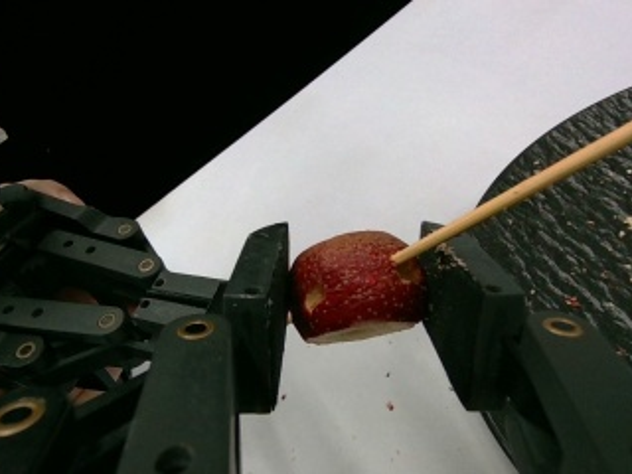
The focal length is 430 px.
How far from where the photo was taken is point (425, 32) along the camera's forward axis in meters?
0.397

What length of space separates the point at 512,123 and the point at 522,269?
0.123 metres

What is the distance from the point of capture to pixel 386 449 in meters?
0.169

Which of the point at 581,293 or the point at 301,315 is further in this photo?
the point at 581,293

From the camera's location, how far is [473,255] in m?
0.082

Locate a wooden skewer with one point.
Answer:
(579,153)

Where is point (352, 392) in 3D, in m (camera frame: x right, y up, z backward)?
(0.017, -0.070, -0.194)

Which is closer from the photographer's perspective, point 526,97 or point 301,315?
point 301,315

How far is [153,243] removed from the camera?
40.9 centimetres

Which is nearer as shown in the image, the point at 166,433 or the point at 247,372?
the point at 166,433

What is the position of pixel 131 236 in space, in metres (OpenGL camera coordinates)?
(-0.072, 0.000, -0.170)

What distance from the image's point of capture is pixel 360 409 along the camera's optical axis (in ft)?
0.610

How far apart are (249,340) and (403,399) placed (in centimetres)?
12.6

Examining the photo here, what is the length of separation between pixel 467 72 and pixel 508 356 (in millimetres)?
298

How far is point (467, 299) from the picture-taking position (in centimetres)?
7.5

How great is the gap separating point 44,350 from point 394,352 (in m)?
0.136

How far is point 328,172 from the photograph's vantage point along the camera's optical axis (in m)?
0.327

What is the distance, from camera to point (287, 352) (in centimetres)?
23.1
